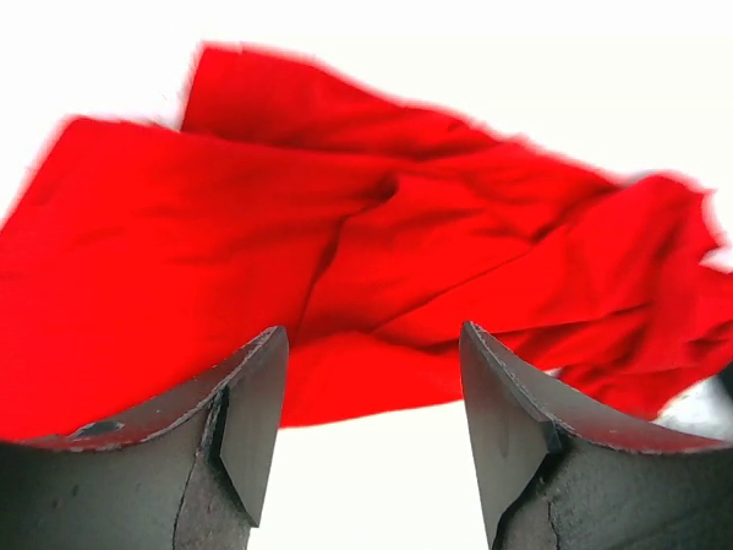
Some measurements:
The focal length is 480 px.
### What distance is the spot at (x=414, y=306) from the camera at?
314 millimeters

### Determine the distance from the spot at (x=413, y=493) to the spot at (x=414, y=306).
148 millimeters

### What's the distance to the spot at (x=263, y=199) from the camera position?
270 millimeters

